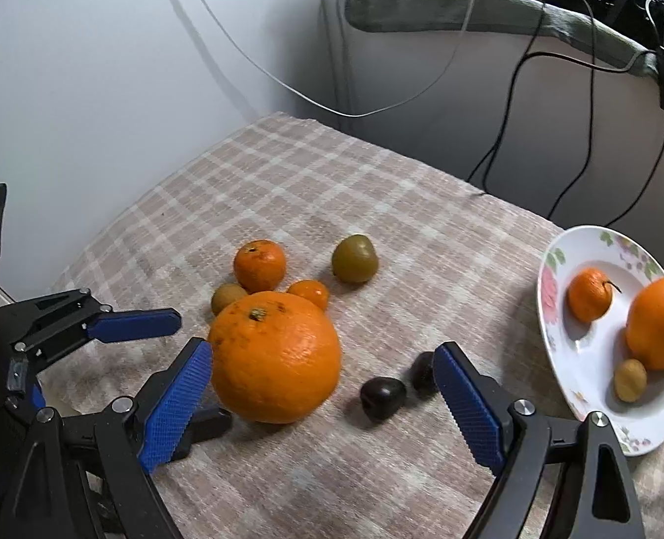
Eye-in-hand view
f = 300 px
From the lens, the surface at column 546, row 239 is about 21.8 centimetres away.
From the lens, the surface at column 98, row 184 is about 27.2 centimetres away.
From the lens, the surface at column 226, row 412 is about 11.5 centimetres away.
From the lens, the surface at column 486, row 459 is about 6.3 centimetres away.
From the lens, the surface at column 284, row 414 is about 13.0 centimetres away.
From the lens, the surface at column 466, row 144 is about 37.7 centimetres away.
